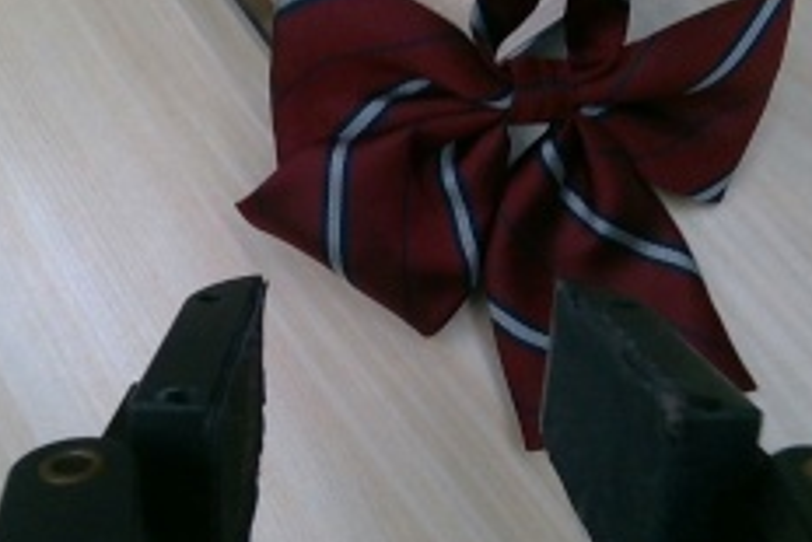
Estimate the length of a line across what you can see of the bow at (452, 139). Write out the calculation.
Actual size ≈ 12.5 cm
Endpoints: (273, 121), (732, 168)
Size in the image = √((732 − 273)² + (168 − 121)²) = 461 px
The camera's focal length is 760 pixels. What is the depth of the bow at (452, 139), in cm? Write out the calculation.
Depth = focal length × actual size / size in the image = 760 × 12.5 / 461 = 20.6 cm
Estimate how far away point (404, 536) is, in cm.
21.2
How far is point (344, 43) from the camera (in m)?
0.179
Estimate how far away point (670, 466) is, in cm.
6.9
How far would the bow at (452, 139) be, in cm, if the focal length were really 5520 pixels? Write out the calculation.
Depth = focal length × actual size / size in the image = 5520 × 12.5 / 461 = 149.7 cm
